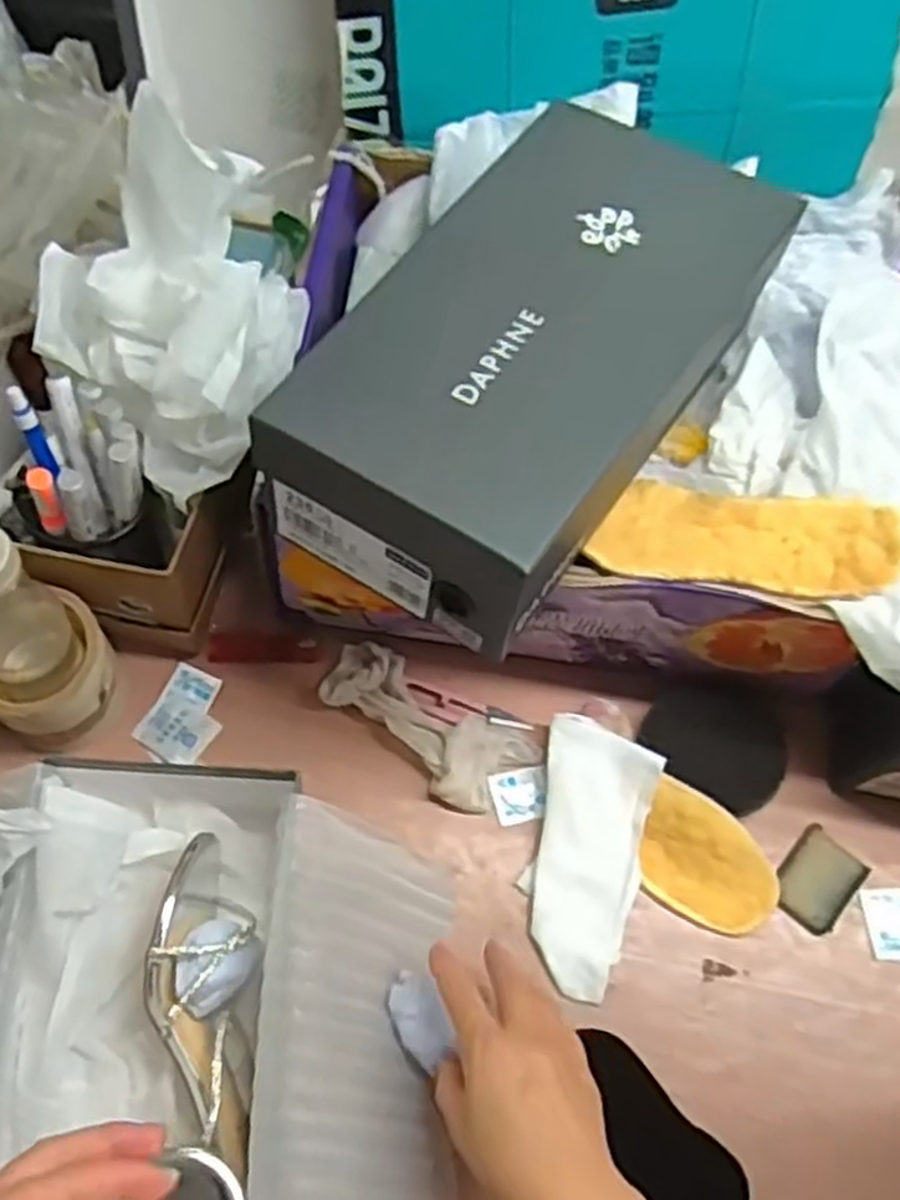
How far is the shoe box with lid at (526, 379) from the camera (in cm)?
51.3
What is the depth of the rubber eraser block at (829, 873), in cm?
60.7
